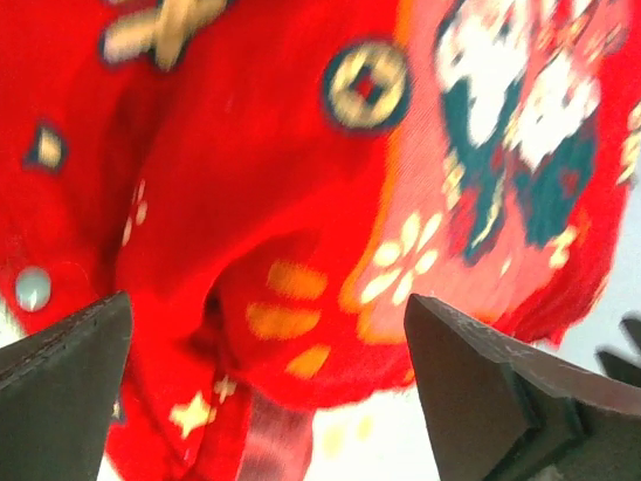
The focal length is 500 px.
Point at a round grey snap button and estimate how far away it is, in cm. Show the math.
Position in the image: (32, 279)
Opposite edges: (33, 267), (33, 311)
Size in pixels = 311 - 267 = 44 px
Real size ≈ 1.8 cm
Distance = focal length * real size / size in pixels = 500 * 1.8 / 44 = 20.5 cm
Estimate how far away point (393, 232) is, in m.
0.201
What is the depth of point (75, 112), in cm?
20.1
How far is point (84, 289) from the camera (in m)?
0.211
